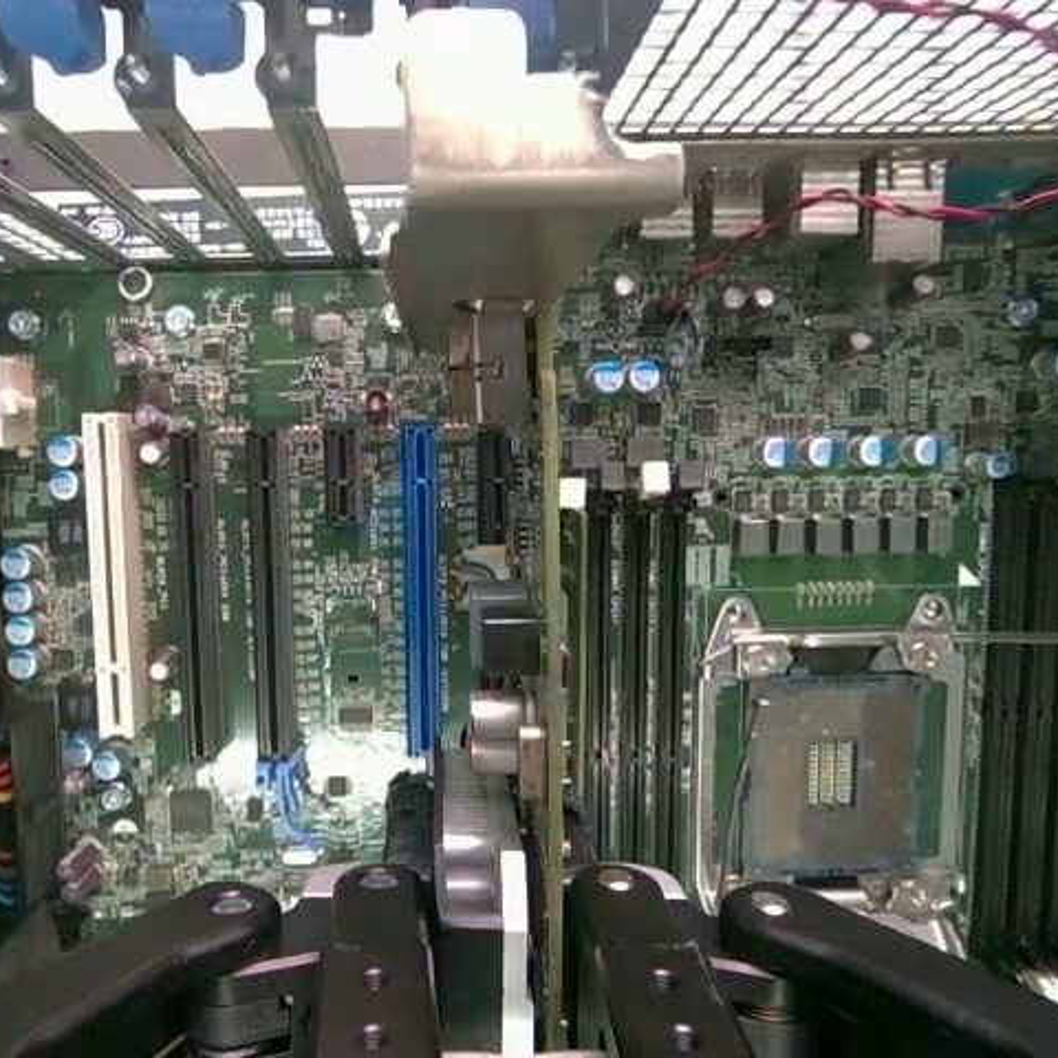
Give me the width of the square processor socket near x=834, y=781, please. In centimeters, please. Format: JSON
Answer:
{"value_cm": 5}
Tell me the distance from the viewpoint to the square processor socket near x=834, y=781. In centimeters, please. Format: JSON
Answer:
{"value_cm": 25}
